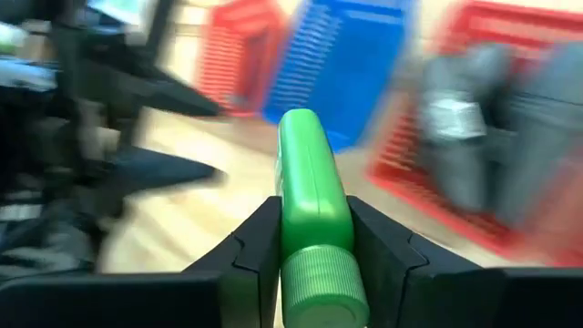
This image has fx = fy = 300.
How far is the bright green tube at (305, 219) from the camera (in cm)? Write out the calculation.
Actual size ~ 2.0 cm
Opposite edges: (281, 221), (350, 217)
Size in pixels = sqrt((350 - 281)**2 + (221 - 217)**2) = 69 px
Distance = focal length * actual size / size in pixels = 300 * 2.0 / 69 = 8.7 cm
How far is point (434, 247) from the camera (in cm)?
6.7
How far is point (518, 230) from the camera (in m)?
0.184
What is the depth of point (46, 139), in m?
0.174
